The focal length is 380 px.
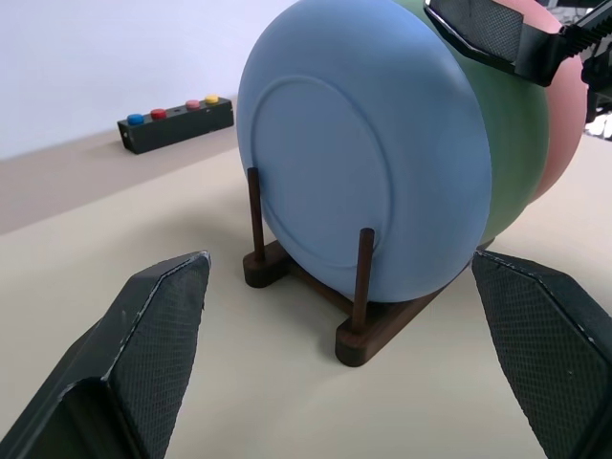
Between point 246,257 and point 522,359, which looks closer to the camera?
point 522,359

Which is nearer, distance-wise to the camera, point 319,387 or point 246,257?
point 319,387

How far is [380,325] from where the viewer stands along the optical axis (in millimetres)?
244

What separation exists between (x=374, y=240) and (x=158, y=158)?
1.323 ft

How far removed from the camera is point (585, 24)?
0.163m

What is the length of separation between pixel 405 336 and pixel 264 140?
162 mm

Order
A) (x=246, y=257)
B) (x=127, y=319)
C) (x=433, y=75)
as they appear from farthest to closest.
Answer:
(x=246, y=257) → (x=433, y=75) → (x=127, y=319)

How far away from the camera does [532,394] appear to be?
0.245 feet

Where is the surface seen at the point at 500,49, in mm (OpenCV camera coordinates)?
(87, -82, 167)

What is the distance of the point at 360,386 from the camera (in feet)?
0.727

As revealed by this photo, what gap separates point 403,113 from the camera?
0.563 ft

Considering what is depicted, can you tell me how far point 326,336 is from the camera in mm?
255

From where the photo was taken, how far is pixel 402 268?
0.209 metres

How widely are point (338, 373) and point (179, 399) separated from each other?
0.551 feet

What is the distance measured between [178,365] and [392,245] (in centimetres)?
14.7

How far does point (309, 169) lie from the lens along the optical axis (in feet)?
0.752

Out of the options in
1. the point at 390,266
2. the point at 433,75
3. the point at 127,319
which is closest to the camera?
the point at 127,319

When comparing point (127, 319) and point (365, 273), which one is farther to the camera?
point (365, 273)

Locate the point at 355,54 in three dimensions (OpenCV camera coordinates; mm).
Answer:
(23, -83, 177)

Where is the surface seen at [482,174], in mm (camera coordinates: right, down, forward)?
(84, -27, 179)

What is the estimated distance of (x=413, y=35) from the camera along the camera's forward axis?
168 mm

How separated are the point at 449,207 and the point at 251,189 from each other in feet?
0.470

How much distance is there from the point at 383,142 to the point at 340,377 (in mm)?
140
